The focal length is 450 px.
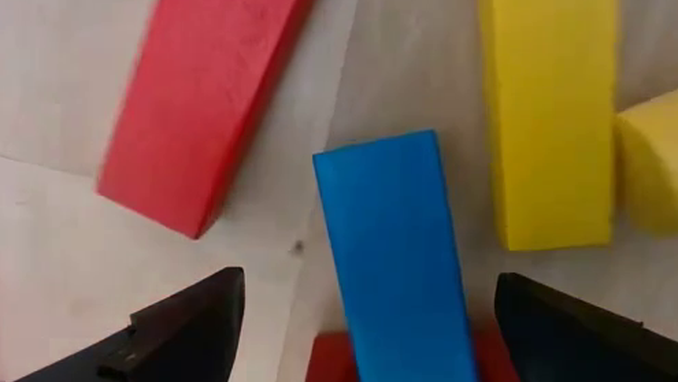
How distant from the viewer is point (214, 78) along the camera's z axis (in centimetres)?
10.2

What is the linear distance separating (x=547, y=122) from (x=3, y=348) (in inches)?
7.16

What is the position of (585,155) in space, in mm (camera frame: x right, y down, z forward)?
(54, -8, 98)

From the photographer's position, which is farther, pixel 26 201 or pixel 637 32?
pixel 26 201

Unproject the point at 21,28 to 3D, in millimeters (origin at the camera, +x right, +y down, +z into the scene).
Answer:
(-83, -42, 116)

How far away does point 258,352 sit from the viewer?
0.455 ft

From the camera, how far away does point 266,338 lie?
137 mm

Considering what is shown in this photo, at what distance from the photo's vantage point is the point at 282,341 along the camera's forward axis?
137 mm

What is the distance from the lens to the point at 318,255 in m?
0.127

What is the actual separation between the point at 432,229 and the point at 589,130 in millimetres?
40

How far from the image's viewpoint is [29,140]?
0.410 ft

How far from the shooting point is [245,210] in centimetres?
12.5

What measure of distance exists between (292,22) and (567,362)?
89 millimetres

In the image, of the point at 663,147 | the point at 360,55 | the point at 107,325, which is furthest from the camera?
the point at 107,325

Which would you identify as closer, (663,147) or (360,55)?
(663,147)

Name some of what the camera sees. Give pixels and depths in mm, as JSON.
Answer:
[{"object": "red bar", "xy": [211, 89], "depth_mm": 103}, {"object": "blue block", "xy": [399, 288], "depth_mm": 104}, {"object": "yellow bar", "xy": [548, 96], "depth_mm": 96}]

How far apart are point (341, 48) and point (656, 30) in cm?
7.3

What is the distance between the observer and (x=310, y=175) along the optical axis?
120mm
